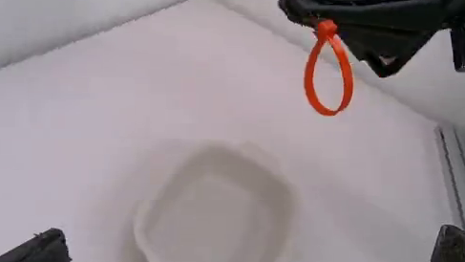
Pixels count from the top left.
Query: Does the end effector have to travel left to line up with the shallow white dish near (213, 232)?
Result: Yes.
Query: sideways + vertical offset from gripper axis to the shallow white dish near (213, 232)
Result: Left by 4.0 cm / down by 22.0 cm.
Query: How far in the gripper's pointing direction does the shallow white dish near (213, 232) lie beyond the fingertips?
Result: Roughly 23.2 cm.
